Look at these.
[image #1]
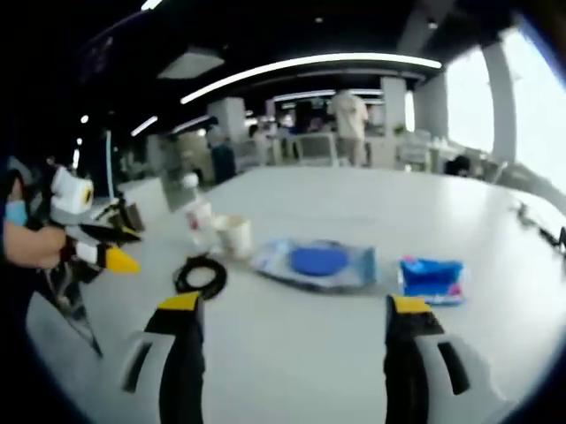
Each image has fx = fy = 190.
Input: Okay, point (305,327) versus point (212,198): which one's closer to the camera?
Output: Closer: point (305,327)
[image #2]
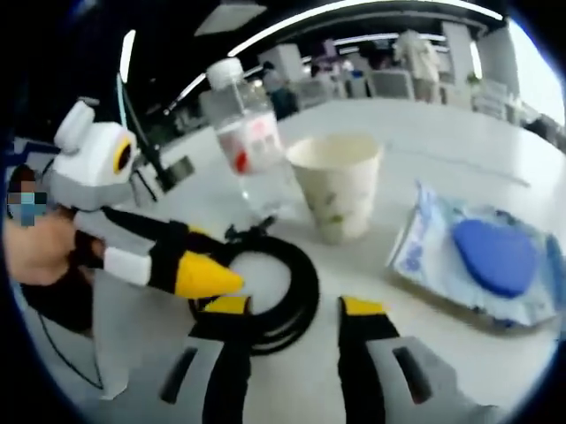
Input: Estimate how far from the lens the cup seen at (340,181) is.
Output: The cup seen at (340,181) sits about 4.4 in away.
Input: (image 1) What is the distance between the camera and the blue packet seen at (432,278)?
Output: Maybe 9.1 in.
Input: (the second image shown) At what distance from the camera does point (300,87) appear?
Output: Close to 90.4 in.
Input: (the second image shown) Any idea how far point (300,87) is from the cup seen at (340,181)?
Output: Roughly 112.5 in in a straight line.
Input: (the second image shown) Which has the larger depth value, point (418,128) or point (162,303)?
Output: It would be point (418,128).
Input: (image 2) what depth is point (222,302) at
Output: I'd say 3.7 in.
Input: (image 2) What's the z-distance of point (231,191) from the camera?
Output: Roughly 11.8 in from the viewpoint.
